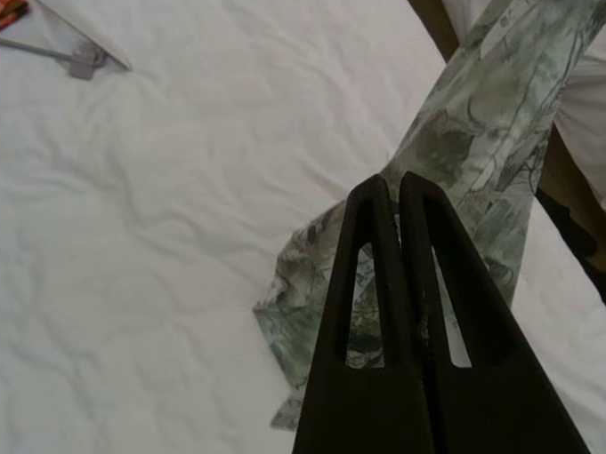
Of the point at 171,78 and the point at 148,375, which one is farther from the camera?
The point at 171,78 is the more distant one.

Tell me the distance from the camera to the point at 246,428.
The point at 246,428 sits about 24.2 inches away.

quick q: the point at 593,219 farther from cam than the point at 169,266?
yep

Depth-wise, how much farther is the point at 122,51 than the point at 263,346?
6.0 inches farther.

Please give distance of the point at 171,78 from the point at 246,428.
Roughly 19.0 inches in a straight line.

